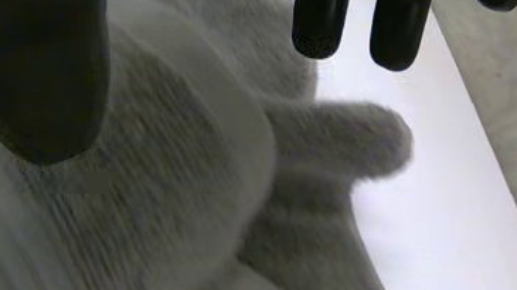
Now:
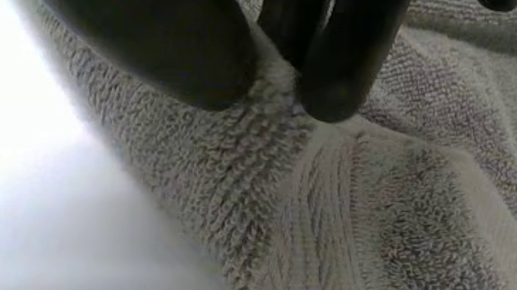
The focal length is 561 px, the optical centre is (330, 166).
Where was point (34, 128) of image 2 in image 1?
out of view
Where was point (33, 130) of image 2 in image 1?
out of view
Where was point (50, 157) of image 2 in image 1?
out of view
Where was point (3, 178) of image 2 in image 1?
out of view
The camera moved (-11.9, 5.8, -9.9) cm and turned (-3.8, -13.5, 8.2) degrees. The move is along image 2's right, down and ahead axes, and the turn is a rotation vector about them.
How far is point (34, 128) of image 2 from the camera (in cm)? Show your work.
Match in image 1: out of view, so can't triangulate
Estimated depth ≈ 17.0 cm
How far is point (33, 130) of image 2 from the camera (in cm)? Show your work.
Match in image 1: out of view, so can't triangulate
Estimated depth ≈ 17.0 cm
